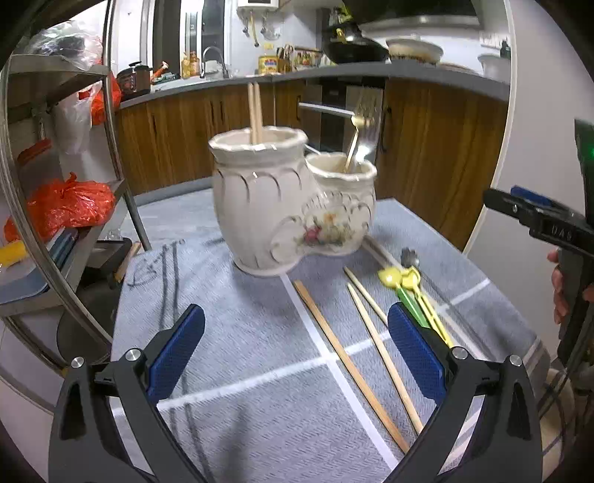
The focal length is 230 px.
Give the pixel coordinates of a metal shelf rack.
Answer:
[91,243]

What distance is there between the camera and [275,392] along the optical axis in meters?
0.14

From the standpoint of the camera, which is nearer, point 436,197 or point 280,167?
point 280,167

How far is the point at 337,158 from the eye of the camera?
25.7 centimetres

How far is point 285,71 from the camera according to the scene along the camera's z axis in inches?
59.73

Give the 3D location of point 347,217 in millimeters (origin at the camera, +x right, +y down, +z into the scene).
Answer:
(52, -26, 219)

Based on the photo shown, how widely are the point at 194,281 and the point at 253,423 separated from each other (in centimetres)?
15.4

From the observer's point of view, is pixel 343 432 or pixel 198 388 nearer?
pixel 343 432

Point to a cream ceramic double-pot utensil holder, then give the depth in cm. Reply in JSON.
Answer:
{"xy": [289, 208], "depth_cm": 18.5}

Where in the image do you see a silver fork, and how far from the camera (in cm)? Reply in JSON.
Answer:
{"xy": [362, 141], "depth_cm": 25.0}

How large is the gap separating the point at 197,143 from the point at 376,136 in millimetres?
1461

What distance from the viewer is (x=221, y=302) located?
0.673 ft

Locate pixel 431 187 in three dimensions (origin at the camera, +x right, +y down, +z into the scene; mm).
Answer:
(364, -148, 512)

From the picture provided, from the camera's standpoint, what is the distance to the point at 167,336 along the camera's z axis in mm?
78

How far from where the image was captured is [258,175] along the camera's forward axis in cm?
16.5

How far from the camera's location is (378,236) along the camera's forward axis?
29.4 cm

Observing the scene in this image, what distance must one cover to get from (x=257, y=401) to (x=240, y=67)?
7.276ft

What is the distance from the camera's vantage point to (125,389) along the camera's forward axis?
4.4 centimetres

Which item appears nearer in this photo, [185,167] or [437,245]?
[437,245]

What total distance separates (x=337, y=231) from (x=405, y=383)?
0.16 meters
